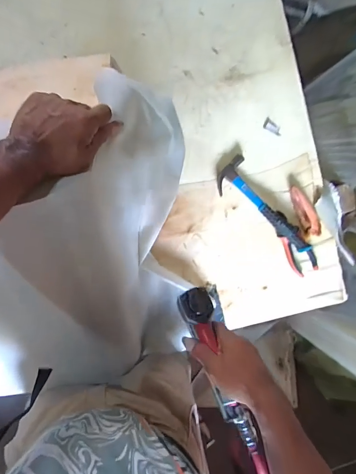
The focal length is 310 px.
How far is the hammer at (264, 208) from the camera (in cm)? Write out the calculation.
Opposite edges: (232, 159), (303, 252)
True span across the view ~ 27.8 cm
Span in pixels = sqrt((303 - 232)**2 + (252 - 159)**2) = 117 px
Depth = focal length * true span / span in pixels = 310 * 27.8 / 117 = 73.7 cm
